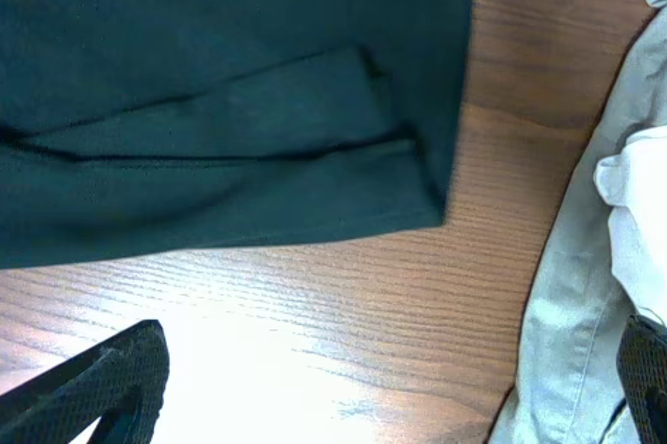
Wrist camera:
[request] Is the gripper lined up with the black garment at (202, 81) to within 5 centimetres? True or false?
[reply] False.
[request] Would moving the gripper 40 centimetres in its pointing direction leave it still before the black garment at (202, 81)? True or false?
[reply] False.
